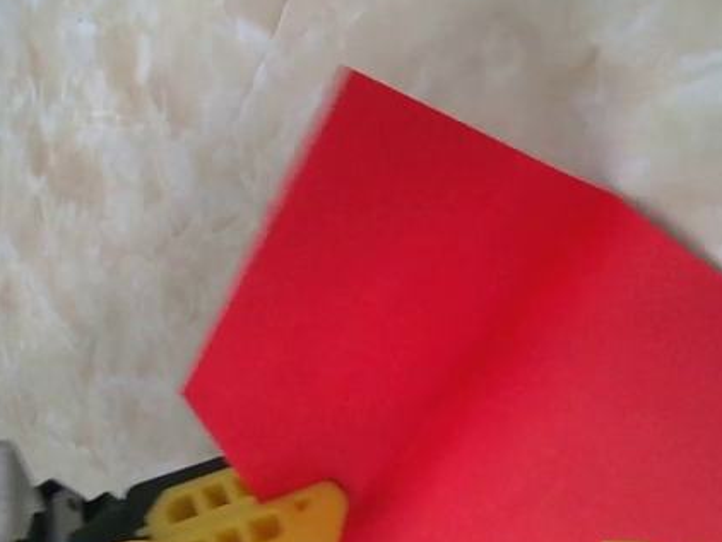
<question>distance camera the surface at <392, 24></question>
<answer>It's about 24.2 cm away.</answer>
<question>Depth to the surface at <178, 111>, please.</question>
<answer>33.7 cm.</answer>
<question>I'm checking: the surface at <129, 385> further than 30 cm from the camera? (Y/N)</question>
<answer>Y</answer>
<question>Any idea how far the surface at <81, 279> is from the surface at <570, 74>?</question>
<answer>Straight line: 34.0 cm.</answer>
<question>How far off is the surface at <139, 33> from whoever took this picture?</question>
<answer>I'd say 35.3 cm.</answer>
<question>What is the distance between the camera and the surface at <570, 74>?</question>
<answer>The surface at <570, 74> sits about 20.0 cm away.</answer>
